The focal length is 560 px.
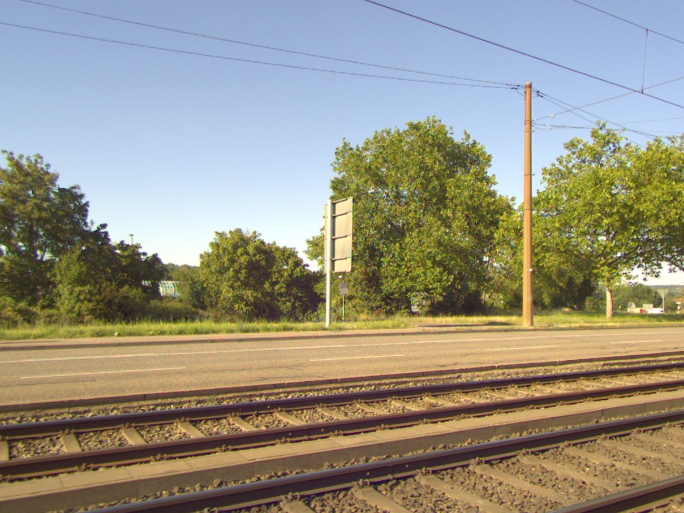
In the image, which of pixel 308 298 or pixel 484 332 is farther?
pixel 308 298

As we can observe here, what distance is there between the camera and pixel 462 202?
42342 mm

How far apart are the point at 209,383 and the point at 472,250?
134 feet

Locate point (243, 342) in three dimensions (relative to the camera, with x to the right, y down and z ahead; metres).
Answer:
(-2.95, 2.47, 16.42)

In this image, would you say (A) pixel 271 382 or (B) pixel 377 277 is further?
(B) pixel 377 277

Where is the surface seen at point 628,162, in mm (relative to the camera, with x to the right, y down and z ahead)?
(18609, -5833, 37283)

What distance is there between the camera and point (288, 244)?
178 feet

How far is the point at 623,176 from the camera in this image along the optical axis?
36873 millimetres

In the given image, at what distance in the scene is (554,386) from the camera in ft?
32.7

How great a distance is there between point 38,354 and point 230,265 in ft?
57.7

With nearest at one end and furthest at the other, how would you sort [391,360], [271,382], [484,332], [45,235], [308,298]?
1. [271,382]
2. [391,360]
3. [484,332]
4. [45,235]
5. [308,298]

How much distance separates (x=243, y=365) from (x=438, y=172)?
4298 cm

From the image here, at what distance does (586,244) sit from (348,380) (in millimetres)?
32190

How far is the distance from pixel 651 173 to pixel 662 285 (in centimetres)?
3446

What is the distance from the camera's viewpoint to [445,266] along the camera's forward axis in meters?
44.1

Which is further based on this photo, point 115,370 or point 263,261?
point 263,261

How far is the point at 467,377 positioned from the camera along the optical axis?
31.3ft

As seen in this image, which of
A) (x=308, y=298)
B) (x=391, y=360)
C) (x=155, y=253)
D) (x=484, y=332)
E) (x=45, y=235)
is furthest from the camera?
(x=308, y=298)

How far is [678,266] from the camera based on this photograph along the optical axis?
50.4 metres

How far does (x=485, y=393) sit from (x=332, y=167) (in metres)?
43.3

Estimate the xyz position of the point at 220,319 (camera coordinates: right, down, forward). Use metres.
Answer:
(-6.08, 3.00, 27.41)

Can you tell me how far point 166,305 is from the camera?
2768cm

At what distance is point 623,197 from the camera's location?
119 feet
